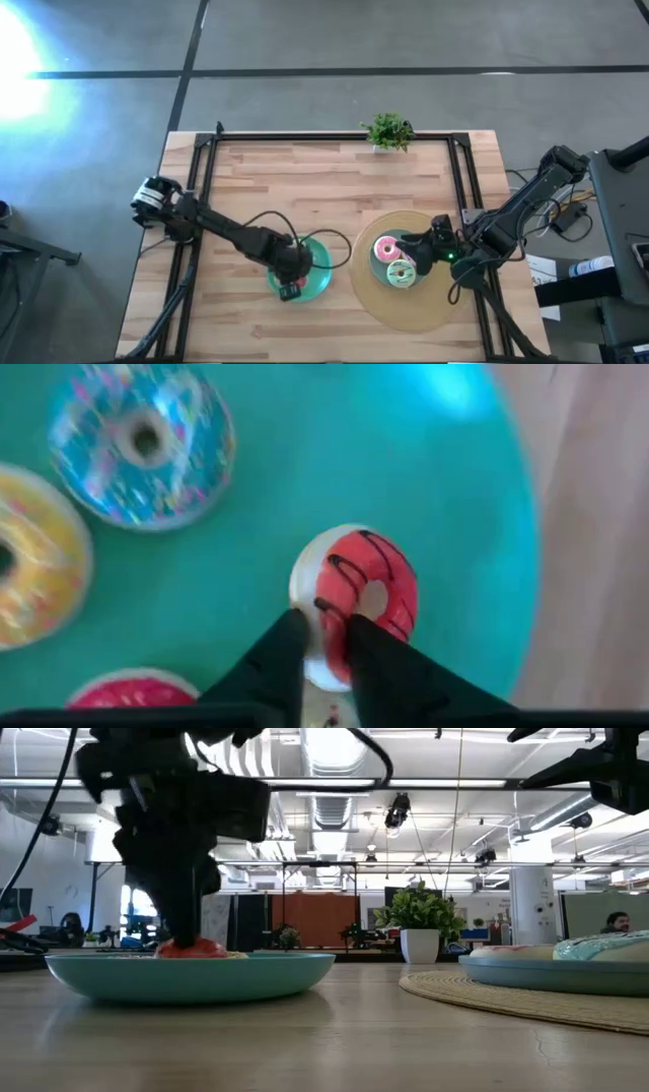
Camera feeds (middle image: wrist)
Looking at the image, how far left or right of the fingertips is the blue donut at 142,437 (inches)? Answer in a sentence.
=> The lateral shift required before the jaws line up with the blue donut at 142,437 is 2.4 inches to the left.
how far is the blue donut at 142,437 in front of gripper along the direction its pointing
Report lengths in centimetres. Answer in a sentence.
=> The fingertips would draw even with the blue donut at 142,437 after a forward move of 3.4 centimetres.
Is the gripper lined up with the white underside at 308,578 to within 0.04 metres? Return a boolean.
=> true
